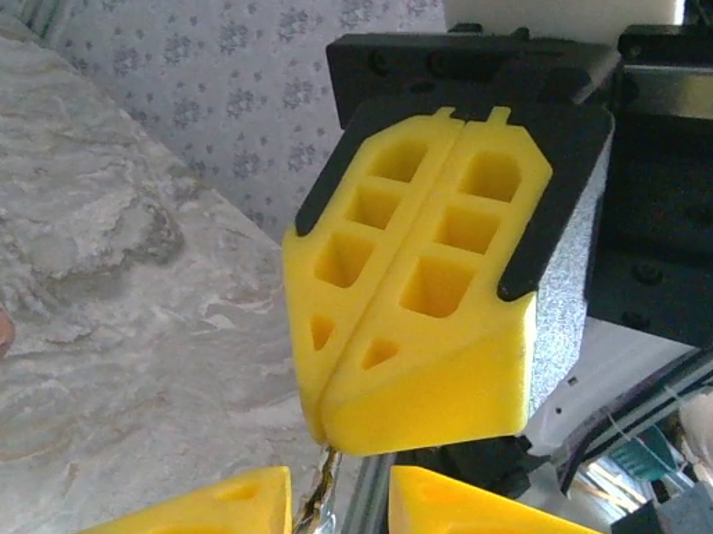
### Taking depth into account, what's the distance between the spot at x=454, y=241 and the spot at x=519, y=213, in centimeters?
1.3 cm

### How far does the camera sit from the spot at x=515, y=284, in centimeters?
8.5 cm

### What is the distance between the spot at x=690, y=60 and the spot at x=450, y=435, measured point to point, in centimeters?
8.7 cm

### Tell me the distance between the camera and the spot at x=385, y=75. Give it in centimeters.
13.5 cm

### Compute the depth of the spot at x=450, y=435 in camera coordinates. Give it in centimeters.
9.7 cm

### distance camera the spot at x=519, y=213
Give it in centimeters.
9.2 cm

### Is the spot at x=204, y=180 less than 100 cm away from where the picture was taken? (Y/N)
Y

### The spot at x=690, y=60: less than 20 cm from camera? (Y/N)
Y

